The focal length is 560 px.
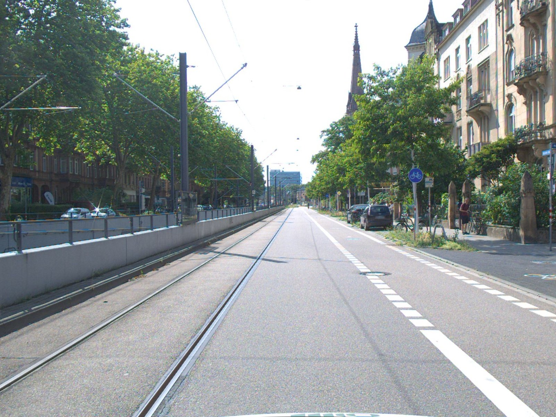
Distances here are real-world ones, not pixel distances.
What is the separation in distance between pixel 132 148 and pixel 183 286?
2045 inches

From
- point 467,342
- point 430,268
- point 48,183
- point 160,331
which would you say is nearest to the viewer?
point 467,342

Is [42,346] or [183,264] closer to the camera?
[42,346]

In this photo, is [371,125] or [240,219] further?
[240,219]

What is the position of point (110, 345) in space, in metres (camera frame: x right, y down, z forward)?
(-1.86, 1.46, 6.36)

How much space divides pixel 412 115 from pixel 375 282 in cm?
1359

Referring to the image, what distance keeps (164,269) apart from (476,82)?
122 ft

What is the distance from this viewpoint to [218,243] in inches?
932

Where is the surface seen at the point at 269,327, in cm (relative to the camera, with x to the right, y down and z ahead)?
(-11, 144, 718)

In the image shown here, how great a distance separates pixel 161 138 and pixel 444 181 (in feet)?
114

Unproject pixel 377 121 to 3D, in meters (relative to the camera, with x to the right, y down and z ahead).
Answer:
(4.43, -3.66, 24.70)

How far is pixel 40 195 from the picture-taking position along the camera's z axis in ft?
236

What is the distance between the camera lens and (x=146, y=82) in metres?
57.3

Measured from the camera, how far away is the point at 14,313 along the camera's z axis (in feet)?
25.4

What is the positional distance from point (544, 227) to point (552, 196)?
136 cm

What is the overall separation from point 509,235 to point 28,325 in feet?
65.0

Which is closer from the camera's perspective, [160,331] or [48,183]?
[160,331]

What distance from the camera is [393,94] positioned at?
23.6 m

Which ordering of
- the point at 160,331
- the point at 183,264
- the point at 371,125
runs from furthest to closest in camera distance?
the point at 371,125, the point at 183,264, the point at 160,331

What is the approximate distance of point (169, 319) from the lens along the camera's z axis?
7.82 metres

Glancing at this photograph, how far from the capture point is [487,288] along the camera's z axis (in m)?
10.5

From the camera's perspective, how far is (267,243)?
23392mm

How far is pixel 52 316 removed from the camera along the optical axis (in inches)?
324
